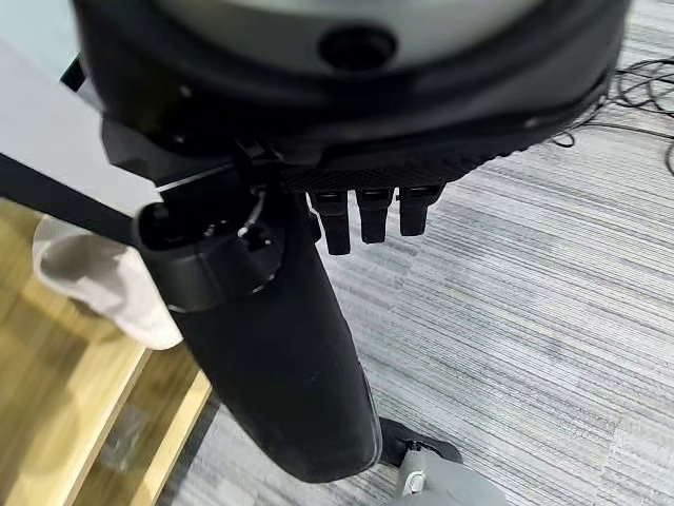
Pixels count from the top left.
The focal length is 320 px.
### Depth to pixel (375, 215), please.
Approx. 5.4in.

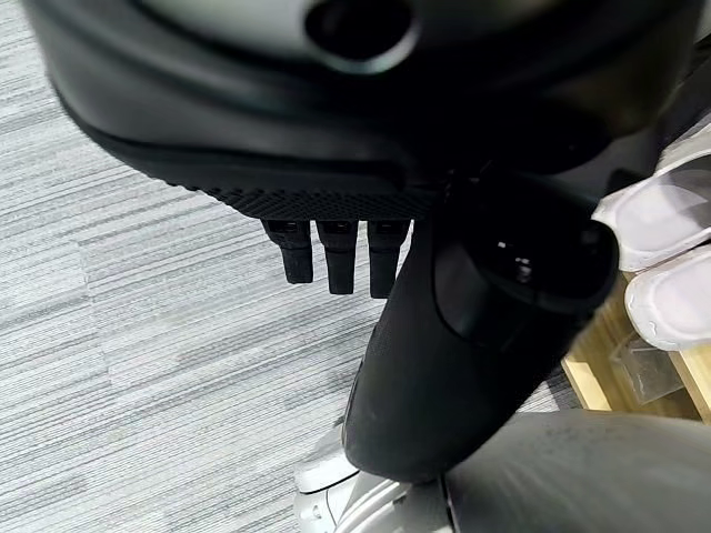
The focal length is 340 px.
### Depth to pixel (653, 465), please.
Approx. 2.9in.

